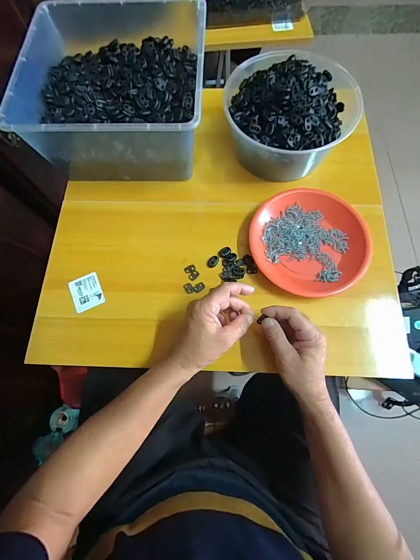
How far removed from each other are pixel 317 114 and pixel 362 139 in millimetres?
167

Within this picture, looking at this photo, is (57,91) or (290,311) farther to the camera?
(57,91)

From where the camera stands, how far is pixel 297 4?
66.5 cm

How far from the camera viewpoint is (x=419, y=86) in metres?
1.358

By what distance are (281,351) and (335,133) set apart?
0.383m

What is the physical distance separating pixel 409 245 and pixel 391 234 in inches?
3.47

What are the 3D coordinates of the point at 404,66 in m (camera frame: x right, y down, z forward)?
(1.023, -1.122, 1.397)

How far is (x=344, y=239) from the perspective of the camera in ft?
1.519

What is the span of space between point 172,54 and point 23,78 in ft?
0.863

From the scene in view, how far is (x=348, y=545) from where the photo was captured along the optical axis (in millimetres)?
297

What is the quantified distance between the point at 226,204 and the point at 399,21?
1.856 metres

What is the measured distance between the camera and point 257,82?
483mm

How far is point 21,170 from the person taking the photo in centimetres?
55.3

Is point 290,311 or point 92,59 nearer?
point 290,311

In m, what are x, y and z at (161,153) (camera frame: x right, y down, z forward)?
(-0.084, -0.218, 0.458)

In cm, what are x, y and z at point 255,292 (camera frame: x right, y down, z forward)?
(7.6, 2.2, 44.3)

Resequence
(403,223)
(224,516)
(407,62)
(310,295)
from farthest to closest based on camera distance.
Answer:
(407,62) → (403,223) → (310,295) → (224,516)

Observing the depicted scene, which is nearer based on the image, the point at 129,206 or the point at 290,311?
the point at 290,311

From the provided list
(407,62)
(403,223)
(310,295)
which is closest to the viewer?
(310,295)

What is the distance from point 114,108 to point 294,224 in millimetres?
384

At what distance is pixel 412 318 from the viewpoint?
2.097 ft

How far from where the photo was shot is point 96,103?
480 mm

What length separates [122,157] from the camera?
1.528 feet
